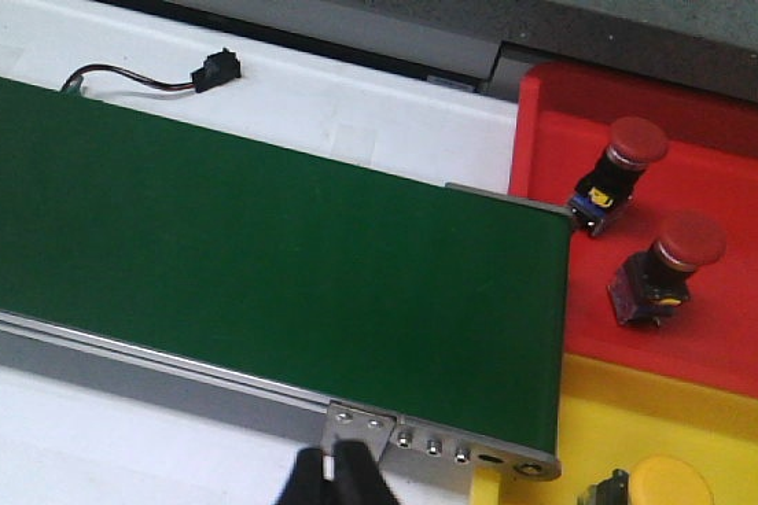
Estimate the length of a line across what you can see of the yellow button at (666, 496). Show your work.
Physical span: about 3.8 cm
Endpoints: (629, 496), (711, 496)
Span in pixels = 711 - 629 = 82 px
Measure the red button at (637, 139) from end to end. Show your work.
Physical span: about 3.6 cm
Endpoints: (610, 139), (668, 139)
Span in pixels = 668 - 610 = 58 px
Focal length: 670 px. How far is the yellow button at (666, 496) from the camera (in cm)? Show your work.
Depth = focal length * physical span / span in pixels = 670 * 3.8 / 82 = 31.0 cm
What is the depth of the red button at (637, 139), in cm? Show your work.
Depth = focal length * physical span / span in pixels = 670 * 3.6 / 58 = 41.6 cm
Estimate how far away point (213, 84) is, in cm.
52.4
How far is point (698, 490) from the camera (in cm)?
30.9
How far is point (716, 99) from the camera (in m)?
0.501
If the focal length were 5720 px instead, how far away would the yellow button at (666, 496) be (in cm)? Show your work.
Depth = focal length * physical span / span in pixels = 5720 * 3.8 / 82 = 265.1 cm
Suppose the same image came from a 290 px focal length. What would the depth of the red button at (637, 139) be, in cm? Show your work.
Depth = focal length * physical span / span in pixels = 290 * 3.6 / 58 = 18.0 cm
